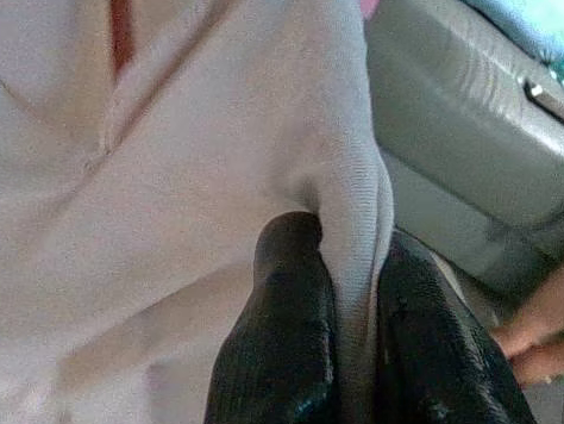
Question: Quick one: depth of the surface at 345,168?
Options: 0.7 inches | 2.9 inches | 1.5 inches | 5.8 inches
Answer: 2.9 inches

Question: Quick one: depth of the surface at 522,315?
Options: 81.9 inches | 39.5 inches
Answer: 39.5 inches

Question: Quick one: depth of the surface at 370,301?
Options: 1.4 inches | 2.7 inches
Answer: 2.7 inches

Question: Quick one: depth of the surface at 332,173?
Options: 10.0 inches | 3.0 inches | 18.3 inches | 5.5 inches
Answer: 3.0 inches

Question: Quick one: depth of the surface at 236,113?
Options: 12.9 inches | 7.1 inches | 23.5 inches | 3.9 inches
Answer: 3.9 inches

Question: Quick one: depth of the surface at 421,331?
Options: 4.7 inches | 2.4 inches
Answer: 2.4 inches

